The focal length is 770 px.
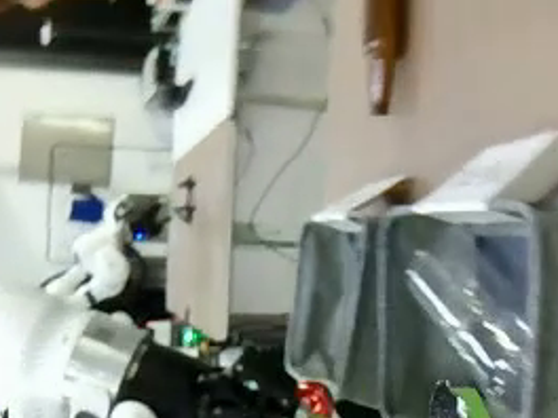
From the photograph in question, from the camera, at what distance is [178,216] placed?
265.8 centimetres

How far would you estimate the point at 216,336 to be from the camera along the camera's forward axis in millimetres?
2107

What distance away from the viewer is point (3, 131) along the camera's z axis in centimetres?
521.8

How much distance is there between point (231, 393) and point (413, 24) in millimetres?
559

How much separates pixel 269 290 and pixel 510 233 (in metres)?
1.665

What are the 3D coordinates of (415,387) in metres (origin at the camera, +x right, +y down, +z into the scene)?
(0.145, 0.185, 0.790)

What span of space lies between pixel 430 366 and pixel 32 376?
405 mm

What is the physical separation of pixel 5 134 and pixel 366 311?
487.4 centimetres

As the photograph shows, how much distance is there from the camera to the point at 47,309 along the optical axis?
641 mm

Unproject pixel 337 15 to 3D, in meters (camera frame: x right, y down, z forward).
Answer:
(0.100, -0.321, 1.262)

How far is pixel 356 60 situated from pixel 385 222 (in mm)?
466

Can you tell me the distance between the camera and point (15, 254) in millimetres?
5166

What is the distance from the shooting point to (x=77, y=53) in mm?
5380

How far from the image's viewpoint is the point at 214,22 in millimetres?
2374

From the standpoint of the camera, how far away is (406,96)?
991 millimetres

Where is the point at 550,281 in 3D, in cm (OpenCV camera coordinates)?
(19.1, 4.9, 51.8)

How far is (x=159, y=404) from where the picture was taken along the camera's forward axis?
24.11 inches
